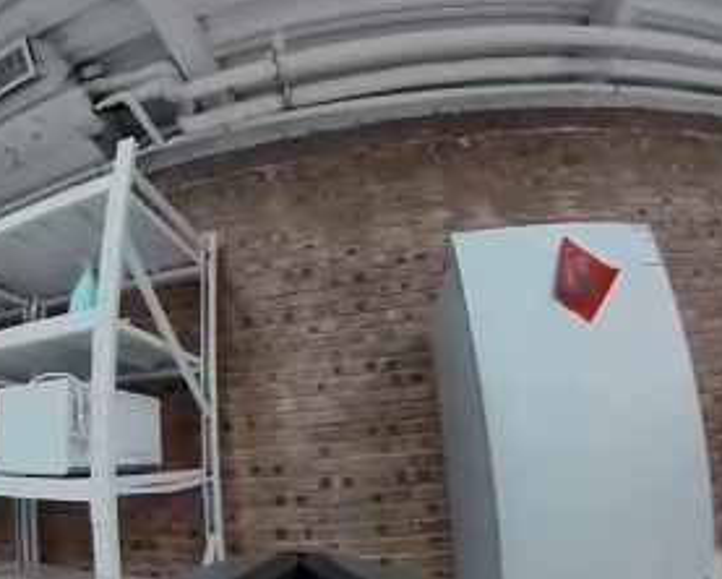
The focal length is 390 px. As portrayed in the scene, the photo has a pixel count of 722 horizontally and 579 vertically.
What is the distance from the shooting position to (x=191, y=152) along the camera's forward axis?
6.009ft

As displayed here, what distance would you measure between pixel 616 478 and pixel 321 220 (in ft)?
4.500

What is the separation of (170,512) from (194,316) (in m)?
0.805

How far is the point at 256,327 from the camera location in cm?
150.5

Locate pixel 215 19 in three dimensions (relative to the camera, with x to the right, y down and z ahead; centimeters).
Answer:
(-60.5, -122.7, 155.5)

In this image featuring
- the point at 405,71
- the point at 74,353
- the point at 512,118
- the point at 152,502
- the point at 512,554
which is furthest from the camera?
the point at 512,118

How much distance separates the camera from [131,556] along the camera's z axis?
116.5 cm

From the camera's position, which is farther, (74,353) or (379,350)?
(379,350)

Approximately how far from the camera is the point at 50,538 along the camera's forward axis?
1180 millimetres

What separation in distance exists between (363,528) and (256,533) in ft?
1.296

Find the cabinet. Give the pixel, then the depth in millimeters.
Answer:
[585,413], 722 millimeters

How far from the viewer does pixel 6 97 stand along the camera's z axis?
1.300 m

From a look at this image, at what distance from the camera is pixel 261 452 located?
4.315ft

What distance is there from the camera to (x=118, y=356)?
1.172 metres

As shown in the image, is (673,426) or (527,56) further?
(527,56)

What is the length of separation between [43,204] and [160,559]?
1.364 metres

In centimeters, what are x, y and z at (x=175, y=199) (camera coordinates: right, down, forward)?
(-88.3, -46.2, 179.0)

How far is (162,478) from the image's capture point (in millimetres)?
936
